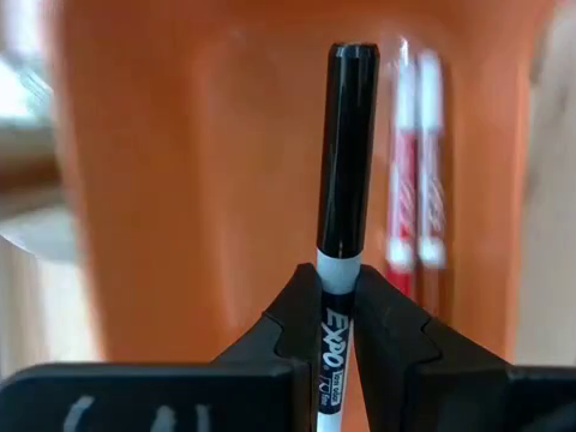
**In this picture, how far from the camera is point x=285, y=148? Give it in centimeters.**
18.1

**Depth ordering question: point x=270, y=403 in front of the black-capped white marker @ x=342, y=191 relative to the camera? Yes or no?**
yes

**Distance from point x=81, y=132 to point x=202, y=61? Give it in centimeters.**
7.2

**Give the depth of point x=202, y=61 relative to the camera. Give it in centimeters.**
17.8

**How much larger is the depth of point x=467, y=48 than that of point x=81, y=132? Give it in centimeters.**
3.8

